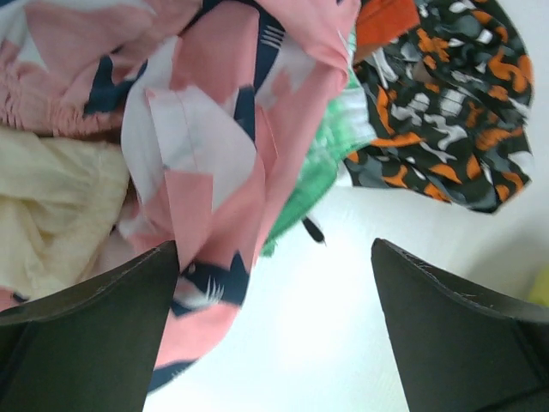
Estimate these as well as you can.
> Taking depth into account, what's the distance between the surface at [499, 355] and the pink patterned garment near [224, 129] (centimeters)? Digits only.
12.3
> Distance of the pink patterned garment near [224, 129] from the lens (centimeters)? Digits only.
14.6
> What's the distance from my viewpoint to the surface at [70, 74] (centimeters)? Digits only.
14.6
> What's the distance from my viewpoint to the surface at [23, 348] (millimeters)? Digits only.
60
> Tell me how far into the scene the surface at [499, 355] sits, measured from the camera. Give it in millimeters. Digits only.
66
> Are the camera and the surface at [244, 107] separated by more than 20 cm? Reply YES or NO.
NO.
